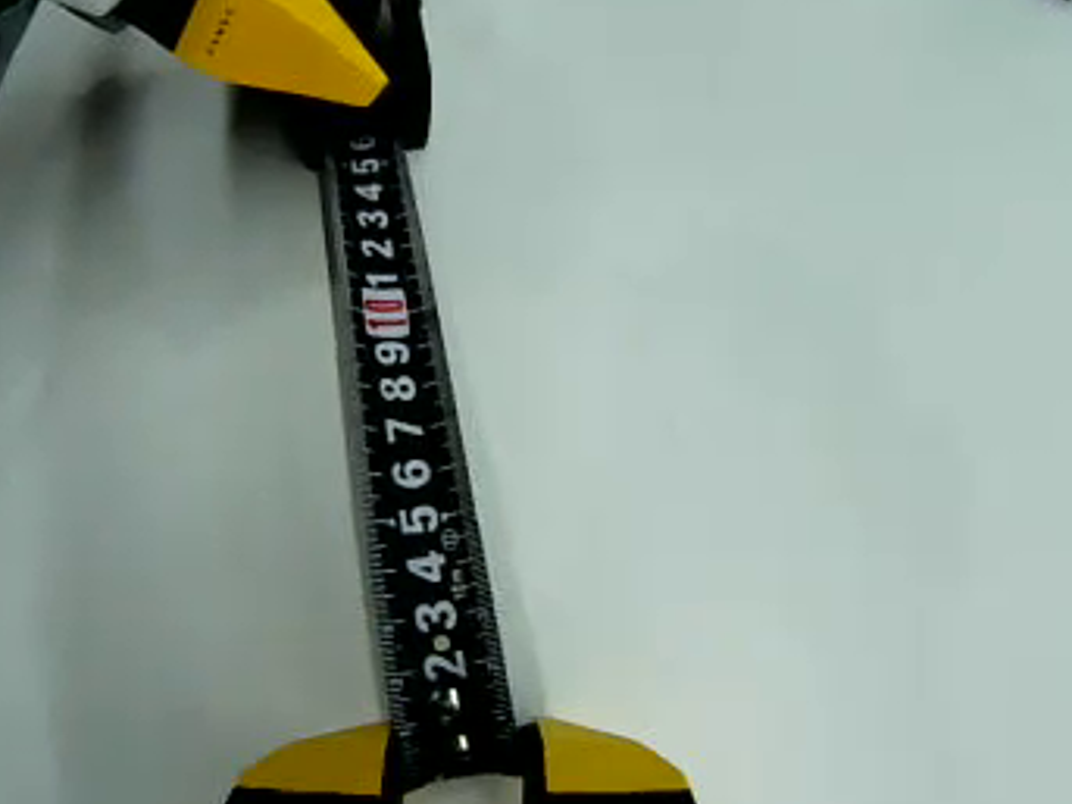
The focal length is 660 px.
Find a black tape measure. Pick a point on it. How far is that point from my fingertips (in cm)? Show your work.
Where the fingertips would meet: at (484, 700), depth ≈ 12.5 cm
Black tape measure: at (451, 724), depth ≈ 10.5 cm
Ahead = object depth − fingertip depth = 10.5 − 12.5 = -2.0 cm
Right of the fingertips ≈ -0.6 cm
Down from the fingertips ≈ -0.5 cm
Distance = √(ahead² + right² + down²) = √((-2.0)² + (-0.6)² + (-0.5)²) = 2.1 cm
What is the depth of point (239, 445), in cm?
15.6
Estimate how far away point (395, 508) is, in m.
0.122
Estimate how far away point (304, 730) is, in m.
0.128
